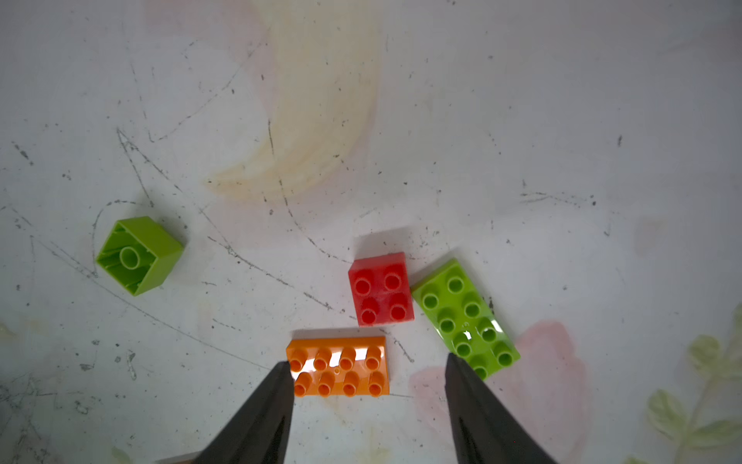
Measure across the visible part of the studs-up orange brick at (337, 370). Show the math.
True size ≈ 3.4 cm
Opposite edges: (336, 338), (338, 394)
Size in the image = √((338 - 336)² + (394 - 338)²) = 56 px
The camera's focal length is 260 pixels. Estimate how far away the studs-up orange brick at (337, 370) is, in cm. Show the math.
Distance = focal length × true size / size in the image = 260 × 3.4 / 56 = 15.8 cm
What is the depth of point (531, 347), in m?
0.155
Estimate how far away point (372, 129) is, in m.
0.147
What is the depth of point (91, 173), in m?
0.175
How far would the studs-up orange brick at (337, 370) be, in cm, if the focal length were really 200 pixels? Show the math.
Distance = focal length × true size / size in the image = 200 × 3.4 / 56 = 12.1 cm
